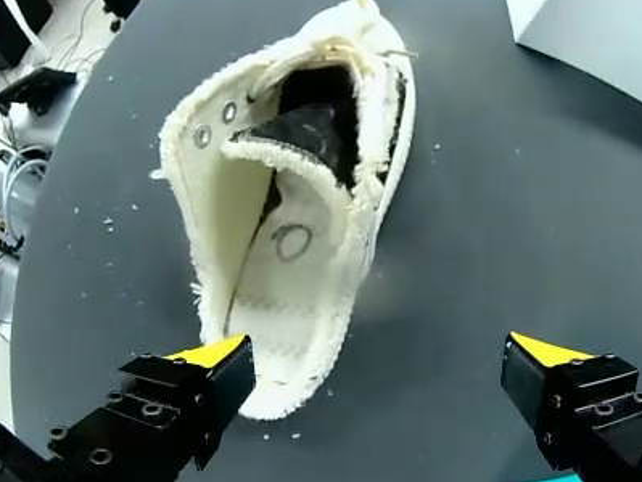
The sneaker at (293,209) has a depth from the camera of 8.2 in.
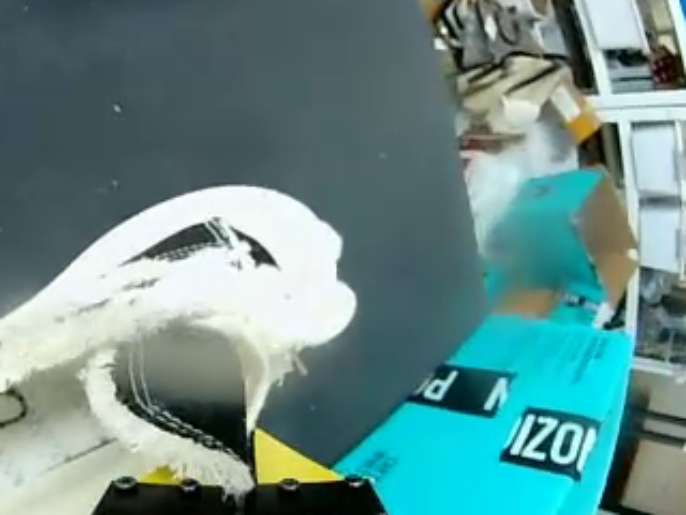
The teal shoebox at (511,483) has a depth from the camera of 9.7 in.
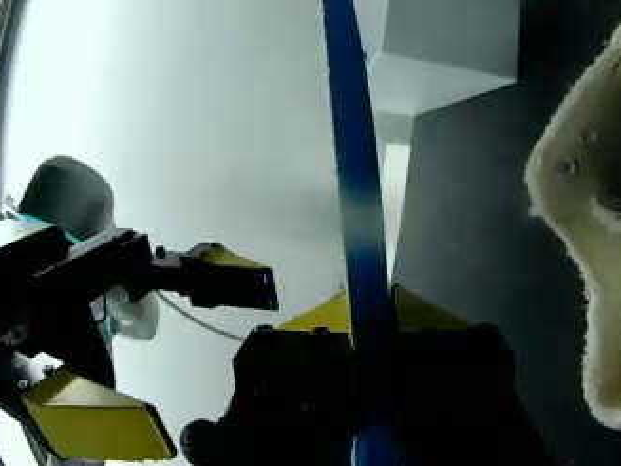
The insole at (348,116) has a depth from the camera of 3.3 in.
